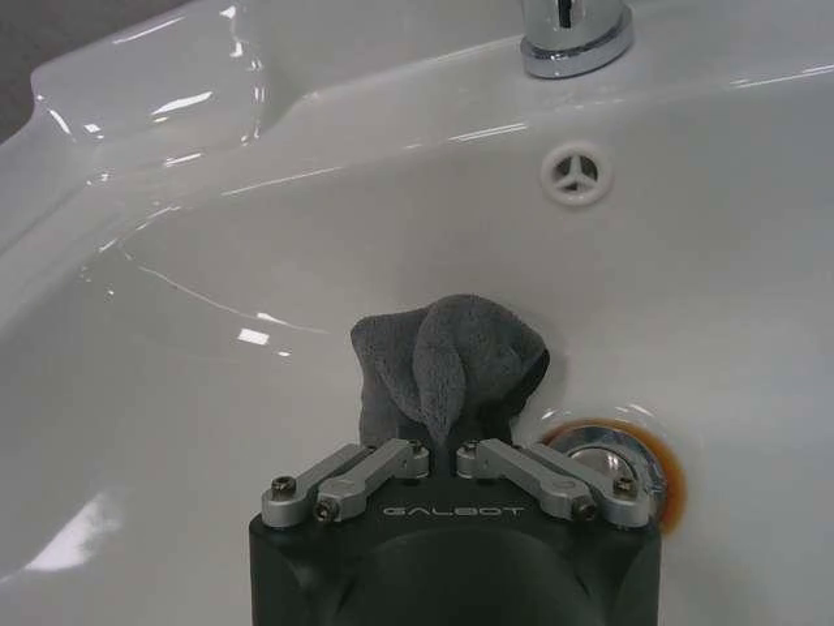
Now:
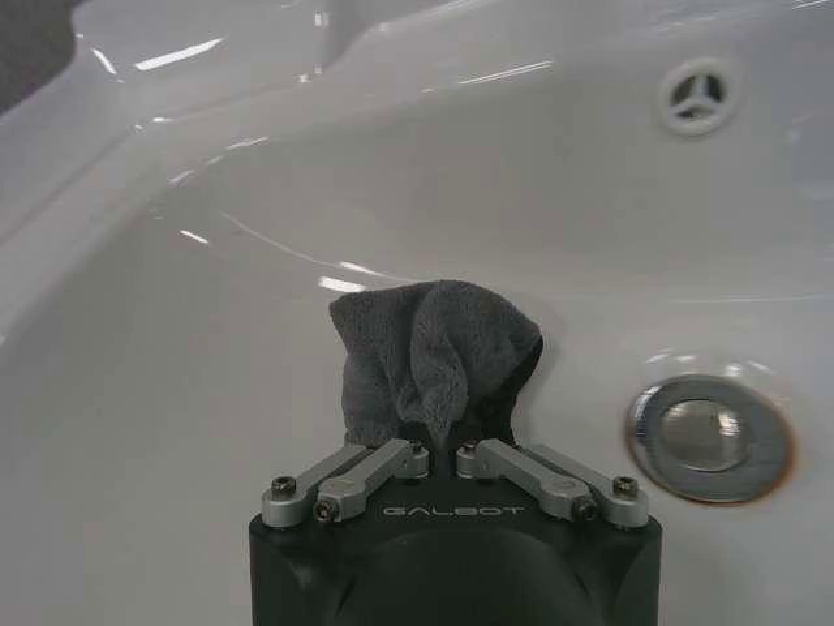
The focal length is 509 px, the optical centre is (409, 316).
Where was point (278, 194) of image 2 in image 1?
[215, 252]
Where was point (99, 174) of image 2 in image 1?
[50, 229]
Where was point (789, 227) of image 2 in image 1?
[667, 287]
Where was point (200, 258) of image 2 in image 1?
[140, 312]
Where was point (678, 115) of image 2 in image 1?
[560, 189]
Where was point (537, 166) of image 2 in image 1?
[445, 230]
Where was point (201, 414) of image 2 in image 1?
[139, 461]
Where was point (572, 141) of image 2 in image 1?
[473, 209]
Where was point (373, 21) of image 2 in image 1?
[306, 91]
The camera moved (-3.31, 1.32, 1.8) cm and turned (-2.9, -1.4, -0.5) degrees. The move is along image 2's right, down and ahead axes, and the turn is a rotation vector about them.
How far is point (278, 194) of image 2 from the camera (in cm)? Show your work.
In image 1: (215, 252)
Lens distortion: small
Without the rotation = (215, 252) rotated by (2.9, 1.4, 0.5) degrees = (228, 225)
Disparity in x = 228 - 278 = -50 px
Pixels from centre = 228 - 409 = -181 px
Depth = (focal length * move right - pixels from centre * move ahead) / disparity = (509 * (-3.31) - (-181) * 1.8) / (-50) = (-1684.79 - (-325.8)) / (-50) = -1358.99 / (-50) = 27.2 cm
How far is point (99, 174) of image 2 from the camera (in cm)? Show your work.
In image 1: (50, 229)
Lens distortion: small
Without the rotation = (50, 229) rotated by (2.9, 1.4, 0.5) degrees = (66, 201)
Disparity in x = 66 - 99 = -33 px
Pixels from centre = 66 - 409 = -343 px
Depth = (focal length * move right - pixels from centre * move ahead) / disparity = (509 * (-3.31) - (-343) * 1.8) / (-33) = (-1684.79 - (-617.4)) / (-33) = -1067.39 / (-33) = 32.3 cm
